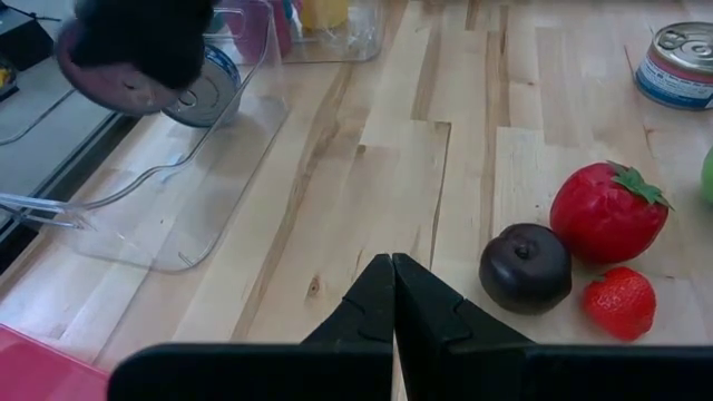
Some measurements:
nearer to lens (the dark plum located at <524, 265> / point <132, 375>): Point <132, 375>
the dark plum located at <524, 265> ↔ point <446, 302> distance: 170 mm
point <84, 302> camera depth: 287 mm
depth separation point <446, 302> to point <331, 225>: 234 mm
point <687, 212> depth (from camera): 278 mm
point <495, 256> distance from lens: 231 mm
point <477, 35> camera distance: 462 mm
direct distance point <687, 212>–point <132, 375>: 370 mm
